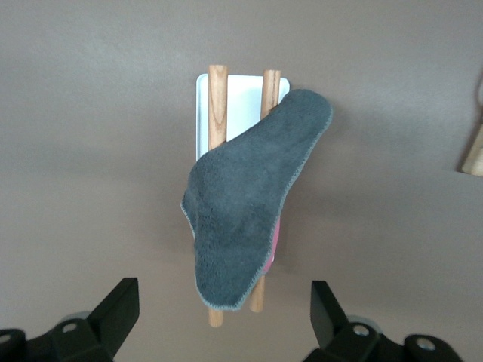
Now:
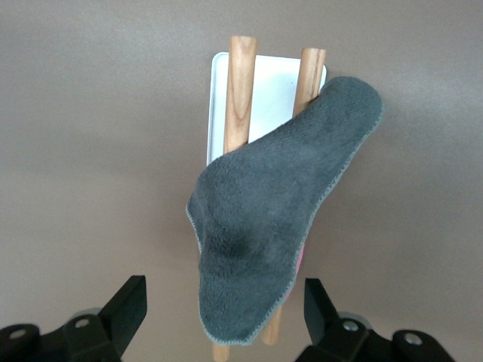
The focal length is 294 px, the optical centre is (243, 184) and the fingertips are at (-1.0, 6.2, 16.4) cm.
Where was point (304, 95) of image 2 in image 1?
[267, 104]
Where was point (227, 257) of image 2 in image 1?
[215, 231]
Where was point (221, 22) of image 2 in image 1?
[202, 50]
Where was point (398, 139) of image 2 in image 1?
[352, 136]
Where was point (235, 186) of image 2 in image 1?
[218, 174]
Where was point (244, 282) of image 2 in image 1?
[230, 252]
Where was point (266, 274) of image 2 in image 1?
[248, 246]
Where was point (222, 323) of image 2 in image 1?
[215, 289]
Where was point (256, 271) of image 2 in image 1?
[239, 243]
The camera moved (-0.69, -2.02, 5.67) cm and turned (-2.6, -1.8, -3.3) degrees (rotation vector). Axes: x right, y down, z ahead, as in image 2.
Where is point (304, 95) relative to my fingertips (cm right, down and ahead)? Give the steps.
Match in image 1: (267, 104)
Lens distortion: small
Corrected for the turn = (267, 104) rotated by (2.6, 1.8, 3.3) degrees = (282, 91)
Shift in x = 282 − 304 = -22 px
Pixels from centre = 282 − 243 = 39 px
Depth = (focal length × move right − pixels from centre × move ahead) ÷ shift = (294 × (-0.69) − 39 × 5.67) ÷ (-22) = (-202.86 − 221.13) ÷ (-22) = -423.99 ÷ (-22) = 19.3 cm
Right of the camera = (x − centre x) × depth ÷ focal length = (304 − 243) × 19.3 ÷ 294 = 4.0 cm
Down from the camera = (y − centre y) × depth ÷ focal length = (95 − 184) × 19.3 ÷ 294 = -5.8 cm
From the fingertips = (right, down, depth) − fingertips = (4.0, -5.8, 19.3) − (-1.0, 6.2, 16.4) = (5.0, -12.0, 2.9) cm
Between the fingers? no
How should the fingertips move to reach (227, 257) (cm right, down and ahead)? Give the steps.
Match in image 1: (215, 231)
Lens distortion: small
Corrected for the turn = (215, 231) rotated by (2.6, 1.8, 3.3) degrees = (222, 216)
Shift in y = 216 − 257 = -41 px
Pixels from centre = 216 − 184 = 32 px
Depth = (focal length × move down − pixels from centre × move ahead) ÷ shift = (294 × (-2.02) − 32 × 5.67) ÷ (-41) = (-593.88 − 181.44) ÷ (-41) = -775.32 ÷ (-41) = 18.9 cm
Right of the camera = (x − centre x) × depth ÷ focal length = (227 − 243) × 18.9 ÷ 294 = -1.0 cm
Down from the camera = (y − centre y) × depth ÷ focal length = (257 − 184) × 18.9 ÷ 294 = 4.7 cm
From the fingertips = (right, down, depth) − fingertips = (-1.0, 4.7, 18.9) − (-1.0, 6.2, 16.4) = (0.0, -1.5, 2.5) cm
Between the fingers? no
